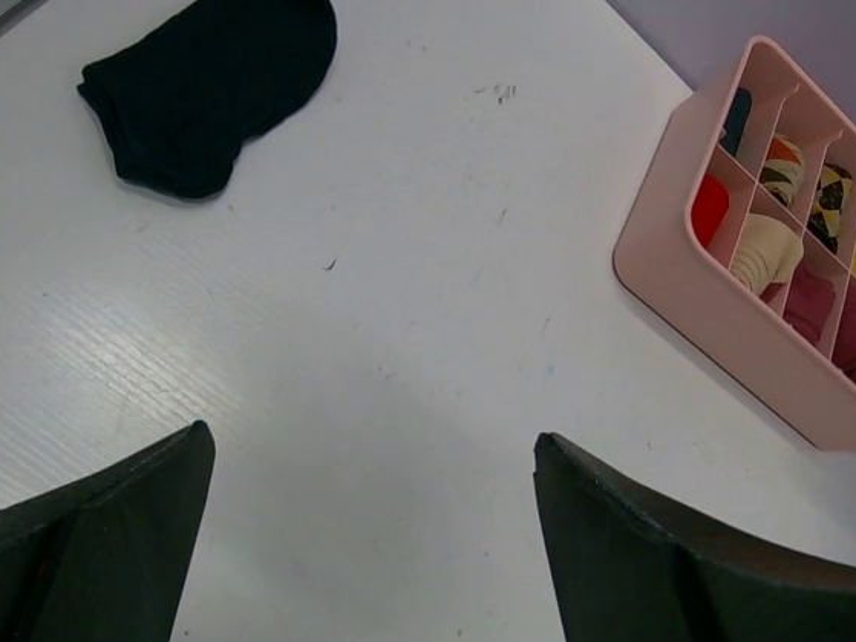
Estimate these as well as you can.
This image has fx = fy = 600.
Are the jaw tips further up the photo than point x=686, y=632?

yep

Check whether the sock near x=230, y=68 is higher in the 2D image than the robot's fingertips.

yep

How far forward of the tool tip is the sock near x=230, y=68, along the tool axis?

0.292 m

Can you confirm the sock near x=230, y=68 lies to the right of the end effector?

nope

